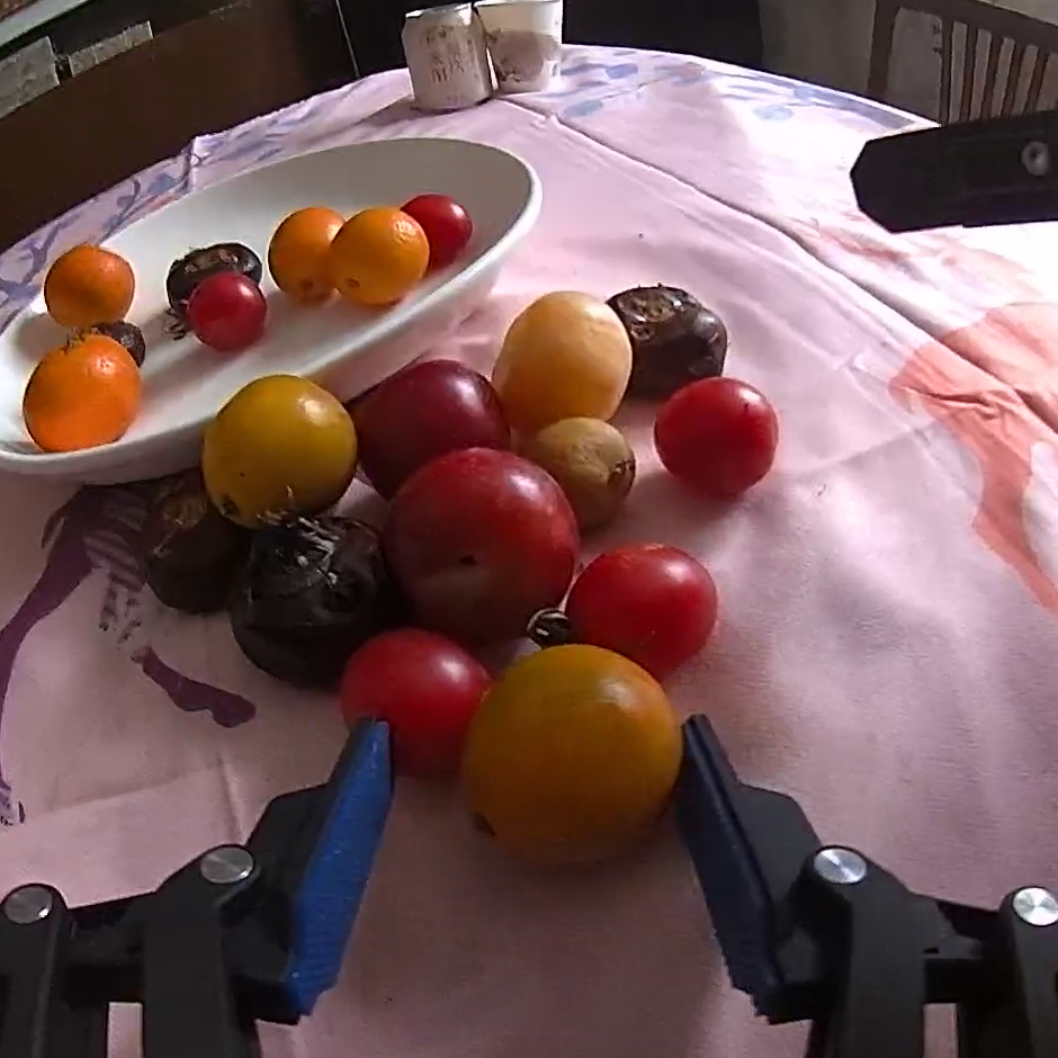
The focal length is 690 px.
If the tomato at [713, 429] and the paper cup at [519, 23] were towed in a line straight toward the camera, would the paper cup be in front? no
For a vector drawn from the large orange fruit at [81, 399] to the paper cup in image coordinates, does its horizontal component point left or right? right
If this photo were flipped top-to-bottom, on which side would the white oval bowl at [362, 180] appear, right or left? left
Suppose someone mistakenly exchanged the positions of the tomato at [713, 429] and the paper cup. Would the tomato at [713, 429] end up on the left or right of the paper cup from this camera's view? left
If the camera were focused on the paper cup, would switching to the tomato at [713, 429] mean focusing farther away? no
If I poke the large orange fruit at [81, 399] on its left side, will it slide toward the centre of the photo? yes
